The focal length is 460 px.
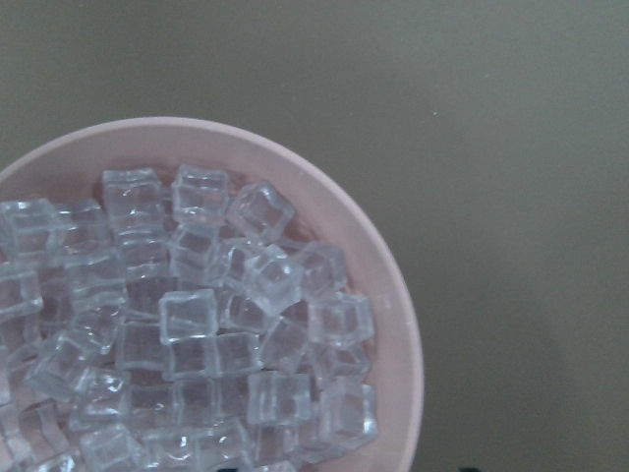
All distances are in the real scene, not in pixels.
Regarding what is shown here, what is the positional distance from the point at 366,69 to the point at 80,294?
20.6 centimetres

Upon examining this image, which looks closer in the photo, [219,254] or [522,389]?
[219,254]

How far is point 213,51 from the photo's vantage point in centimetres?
28.6

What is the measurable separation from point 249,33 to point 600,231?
0.815 feet

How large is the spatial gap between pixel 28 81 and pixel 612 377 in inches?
15.65

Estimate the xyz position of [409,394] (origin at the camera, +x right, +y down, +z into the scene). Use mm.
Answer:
(38, 63, 186)

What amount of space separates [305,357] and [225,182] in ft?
0.30

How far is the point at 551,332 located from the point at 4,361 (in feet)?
0.92

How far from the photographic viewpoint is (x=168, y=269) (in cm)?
21.6

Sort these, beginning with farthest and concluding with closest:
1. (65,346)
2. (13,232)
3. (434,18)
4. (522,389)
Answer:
(434,18)
(522,389)
(65,346)
(13,232)

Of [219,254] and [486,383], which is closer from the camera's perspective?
[219,254]

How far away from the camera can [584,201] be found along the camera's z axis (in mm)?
278

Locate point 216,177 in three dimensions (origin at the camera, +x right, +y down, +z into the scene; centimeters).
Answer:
(-4.6, -2.9, 21.3)

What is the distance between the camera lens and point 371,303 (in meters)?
0.21

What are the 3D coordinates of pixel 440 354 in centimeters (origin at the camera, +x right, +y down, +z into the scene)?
(7.4, 6.8, 26.8)

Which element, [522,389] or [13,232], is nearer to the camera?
[13,232]

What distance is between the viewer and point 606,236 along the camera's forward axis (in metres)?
0.28

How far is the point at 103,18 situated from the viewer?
288 millimetres

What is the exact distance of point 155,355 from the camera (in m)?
0.22

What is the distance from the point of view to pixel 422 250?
274 millimetres

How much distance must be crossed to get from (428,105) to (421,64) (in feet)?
0.09

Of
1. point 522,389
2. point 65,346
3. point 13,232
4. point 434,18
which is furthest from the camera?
point 434,18

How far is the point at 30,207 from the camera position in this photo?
18.8 cm
